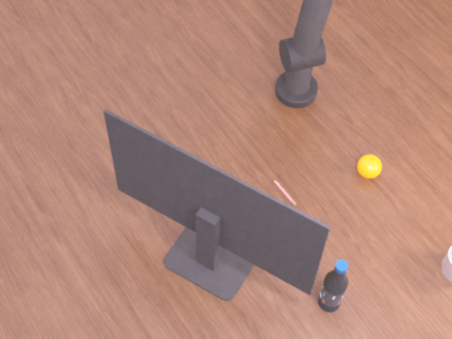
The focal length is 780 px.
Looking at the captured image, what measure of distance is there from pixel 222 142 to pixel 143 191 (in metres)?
0.400

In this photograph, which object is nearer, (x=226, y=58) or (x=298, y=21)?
(x=298, y=21)

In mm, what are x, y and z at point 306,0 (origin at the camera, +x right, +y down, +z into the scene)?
(207, -437, 2022)

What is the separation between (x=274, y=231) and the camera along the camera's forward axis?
5.891ft

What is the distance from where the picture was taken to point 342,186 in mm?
2271

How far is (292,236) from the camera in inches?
69.57

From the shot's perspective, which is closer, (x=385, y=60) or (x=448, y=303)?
(x=448, y=303)

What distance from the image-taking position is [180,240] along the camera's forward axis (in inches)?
84.89

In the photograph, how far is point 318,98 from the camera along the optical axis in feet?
7.989

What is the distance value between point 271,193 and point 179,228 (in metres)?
0.287

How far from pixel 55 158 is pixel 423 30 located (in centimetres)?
126.5

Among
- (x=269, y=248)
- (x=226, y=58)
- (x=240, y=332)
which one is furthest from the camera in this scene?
(x=226, y=58)

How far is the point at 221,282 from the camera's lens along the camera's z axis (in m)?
2.093

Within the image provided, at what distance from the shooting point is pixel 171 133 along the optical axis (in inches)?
92.71

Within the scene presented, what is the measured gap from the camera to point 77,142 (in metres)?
2.330

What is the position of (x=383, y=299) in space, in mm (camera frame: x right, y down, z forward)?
(419, 346, 2089)

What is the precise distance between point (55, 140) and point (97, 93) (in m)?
0.209

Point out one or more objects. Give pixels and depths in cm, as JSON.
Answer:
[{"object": "monitor", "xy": [215, 215], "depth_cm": 189.3}]
